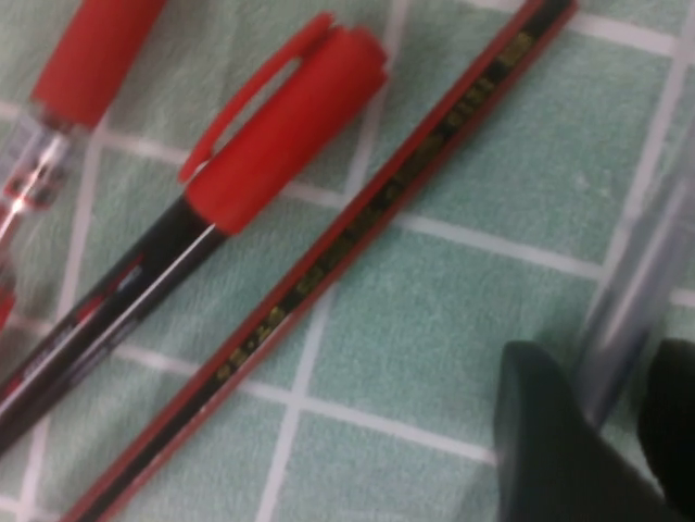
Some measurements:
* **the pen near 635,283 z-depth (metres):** 0.117
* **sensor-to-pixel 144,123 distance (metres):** 0.121
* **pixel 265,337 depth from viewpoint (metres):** 0.122
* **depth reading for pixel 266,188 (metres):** 0.110
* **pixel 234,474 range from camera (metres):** 0.134
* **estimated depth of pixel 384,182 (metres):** 0.115
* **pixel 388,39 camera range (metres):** 0.116
